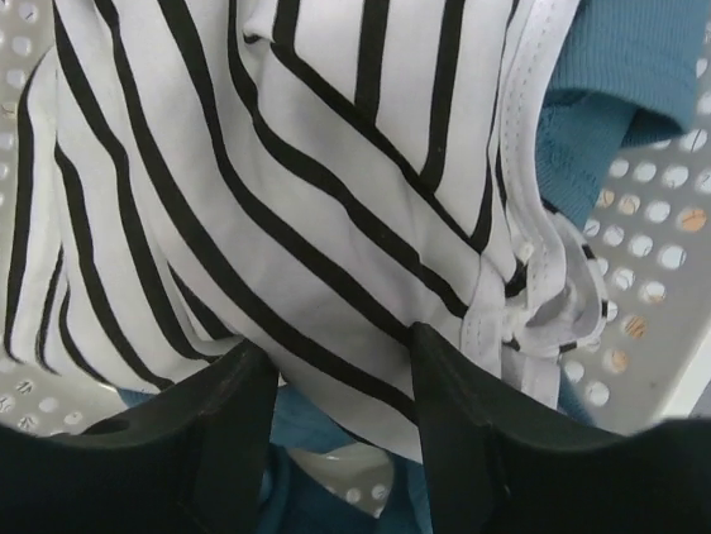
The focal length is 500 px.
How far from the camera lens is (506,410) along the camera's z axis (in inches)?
3.25

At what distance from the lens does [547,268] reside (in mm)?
142

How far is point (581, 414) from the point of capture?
0.489 ft

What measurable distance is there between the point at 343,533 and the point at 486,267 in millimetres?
103

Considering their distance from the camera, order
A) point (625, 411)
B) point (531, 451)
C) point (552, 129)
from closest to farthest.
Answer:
point (531, 451) → point (625, 411) → point (552, 129)

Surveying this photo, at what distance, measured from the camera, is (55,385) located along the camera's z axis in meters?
0.199

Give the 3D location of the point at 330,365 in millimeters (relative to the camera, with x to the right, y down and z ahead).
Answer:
(-7, 26, 133)

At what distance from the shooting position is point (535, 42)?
4.59 inches

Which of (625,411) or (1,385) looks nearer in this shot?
(625,411)

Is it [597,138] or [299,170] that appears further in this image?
[597,138]

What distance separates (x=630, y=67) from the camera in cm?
13.6

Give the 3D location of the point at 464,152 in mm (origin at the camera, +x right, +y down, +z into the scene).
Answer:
(26, -27, 119)

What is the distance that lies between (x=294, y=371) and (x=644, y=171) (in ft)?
0.432

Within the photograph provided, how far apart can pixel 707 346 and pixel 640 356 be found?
0.018 meters

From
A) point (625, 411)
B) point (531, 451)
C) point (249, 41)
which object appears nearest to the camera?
point (531, 451)

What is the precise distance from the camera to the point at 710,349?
5.20 inches

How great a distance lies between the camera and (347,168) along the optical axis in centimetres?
11.8

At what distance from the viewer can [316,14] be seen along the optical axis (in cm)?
10.5

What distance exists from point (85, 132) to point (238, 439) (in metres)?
0.088

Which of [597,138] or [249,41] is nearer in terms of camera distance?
[249,41]

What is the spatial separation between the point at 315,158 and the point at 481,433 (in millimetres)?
72

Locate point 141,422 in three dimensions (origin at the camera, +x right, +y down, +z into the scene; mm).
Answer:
(-33, 24, 75)
